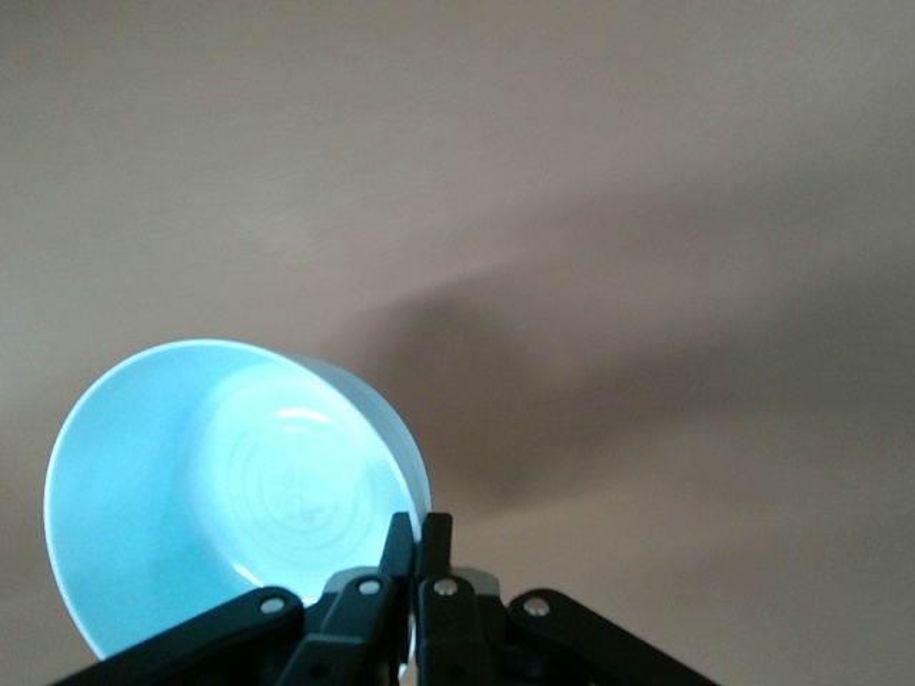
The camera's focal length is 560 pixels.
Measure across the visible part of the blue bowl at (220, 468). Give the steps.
True span: about 11.0 cm
Edges: (47, 524), (404, 428)
Apparent span = sqrt((404 - 47)^2 + (524 - 428)^2) = 370 px
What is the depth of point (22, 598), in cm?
34.7
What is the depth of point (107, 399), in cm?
16.6
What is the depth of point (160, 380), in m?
0.174
